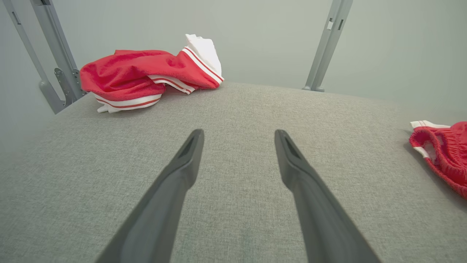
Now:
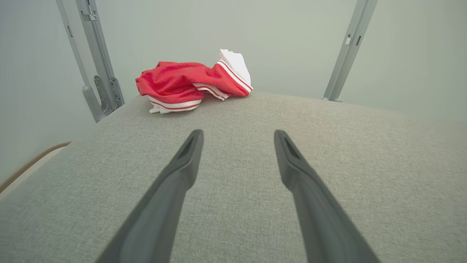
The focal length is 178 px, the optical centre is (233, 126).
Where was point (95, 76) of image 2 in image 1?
[56, 69]
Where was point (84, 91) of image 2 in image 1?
[41, 86]
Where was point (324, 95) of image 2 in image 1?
[306, 84]
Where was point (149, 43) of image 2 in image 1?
[113, 29]
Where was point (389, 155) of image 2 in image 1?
[371, 153]
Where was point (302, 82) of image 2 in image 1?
[283, 70]
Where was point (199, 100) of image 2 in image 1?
[158, 95]
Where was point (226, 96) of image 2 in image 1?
[192, 89]
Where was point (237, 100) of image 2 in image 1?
[205, 93]
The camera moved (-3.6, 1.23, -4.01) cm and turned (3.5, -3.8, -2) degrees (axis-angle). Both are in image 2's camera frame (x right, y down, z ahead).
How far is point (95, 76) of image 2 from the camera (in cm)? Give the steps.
Match in image 1: (56, 69)
Lens distortion: too large to triangulate
Estimated depth ≈ 67.0 cm
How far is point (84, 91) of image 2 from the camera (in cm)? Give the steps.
Match in image 1: (41, 86)
Lens distortion: too large to triangulate
Estimated depth ≈ 61.3 cm
